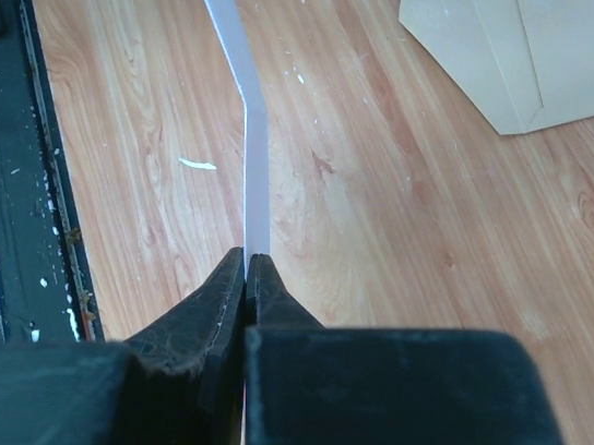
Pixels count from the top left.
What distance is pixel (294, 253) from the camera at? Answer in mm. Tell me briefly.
About 346 millimetres.
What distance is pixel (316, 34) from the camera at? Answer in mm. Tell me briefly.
About 375 millimetres.
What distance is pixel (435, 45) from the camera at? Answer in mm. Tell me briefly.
About 355 millimetres.
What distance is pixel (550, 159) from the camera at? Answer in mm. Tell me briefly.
About 331 millimetres.
